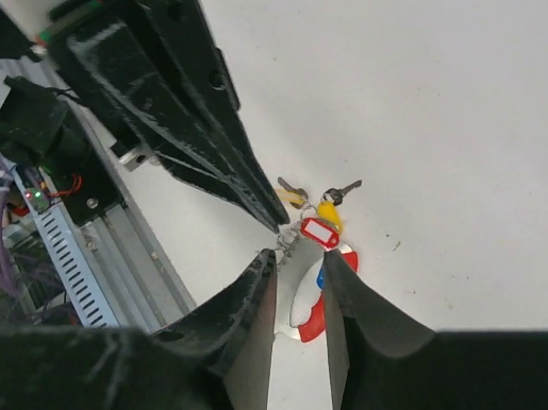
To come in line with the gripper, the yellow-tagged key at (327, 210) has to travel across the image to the left.
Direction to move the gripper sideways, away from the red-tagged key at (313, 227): left.
